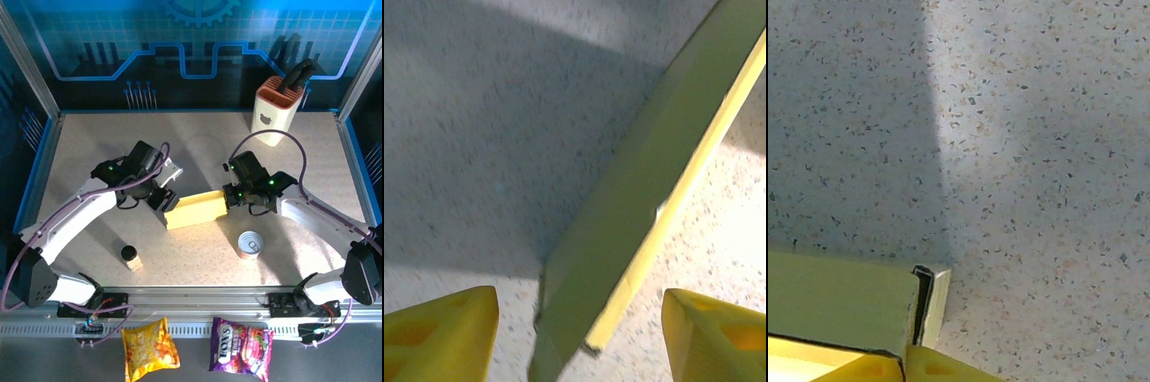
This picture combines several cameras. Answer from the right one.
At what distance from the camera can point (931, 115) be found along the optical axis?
0.239 m

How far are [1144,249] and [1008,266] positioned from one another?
0.067 meters

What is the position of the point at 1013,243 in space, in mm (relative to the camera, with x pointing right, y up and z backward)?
(28, -27, -229)

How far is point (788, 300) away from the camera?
0.101 meters

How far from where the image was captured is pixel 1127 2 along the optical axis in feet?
0.806

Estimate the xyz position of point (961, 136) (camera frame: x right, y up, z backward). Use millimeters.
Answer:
(1, 29, -237)

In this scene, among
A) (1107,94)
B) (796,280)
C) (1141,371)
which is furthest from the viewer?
(1107,94)

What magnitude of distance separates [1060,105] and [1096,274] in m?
0.089

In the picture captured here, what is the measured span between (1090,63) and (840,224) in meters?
0.159

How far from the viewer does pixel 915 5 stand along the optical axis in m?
0.249

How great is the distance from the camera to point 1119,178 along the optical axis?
232 millimetres

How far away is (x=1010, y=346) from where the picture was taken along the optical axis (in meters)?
0.221

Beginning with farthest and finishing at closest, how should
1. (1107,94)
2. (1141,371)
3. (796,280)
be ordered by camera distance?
(1107,94), (1141,371), (796,280)

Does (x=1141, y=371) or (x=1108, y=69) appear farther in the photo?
(x=1108, y=69)

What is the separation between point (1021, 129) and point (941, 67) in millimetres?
56

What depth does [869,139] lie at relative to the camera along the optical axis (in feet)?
0.782

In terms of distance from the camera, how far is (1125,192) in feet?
0.759

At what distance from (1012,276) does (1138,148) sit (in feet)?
0.299

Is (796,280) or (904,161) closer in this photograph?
(796,280)

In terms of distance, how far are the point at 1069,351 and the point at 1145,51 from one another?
6.26 inches

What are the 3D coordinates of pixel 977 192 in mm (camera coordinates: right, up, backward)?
(9, -1, -233)

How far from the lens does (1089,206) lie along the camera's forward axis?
0.231m

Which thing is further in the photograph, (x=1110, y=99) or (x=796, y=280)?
(x=1110, y=99)
